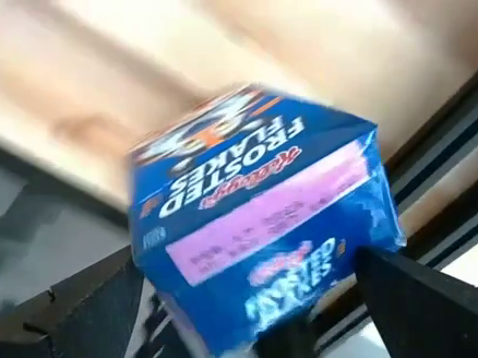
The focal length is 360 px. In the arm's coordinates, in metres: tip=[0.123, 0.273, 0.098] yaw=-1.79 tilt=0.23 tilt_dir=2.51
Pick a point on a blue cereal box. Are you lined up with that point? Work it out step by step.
Blue cereal box: at (264, 257)
Going straight down, the gripper lands at: (257, 256)
Gap right in the image ≈ 0.002 m
Gap up in the image ≈ 0.011 m
Image right, in the arm's axes = (cos(yaw), sin(yaw)) = (cos(-1.79), sin(-1.79)) = (-0.217, -0.976)
Image up, in the arm's axes = (-sin(yaw), cos(yaw)) = (0.976, -0.217)
Move = gap right · image right + gap up · image up = 0.002 · (-0.217, -0.976) + 0.011 · (0.976, -0.217) = (0.010, -0.004) m
Goal = tip + move = (0.123, 0.273) + (0.010, -0.004) = (0.133, 0.269) m
Distance to move = √(0.010² + (-0.004)²) = 0.011 m
Lined up (within 0.02 m)? 0.011 < 0.02, so yes
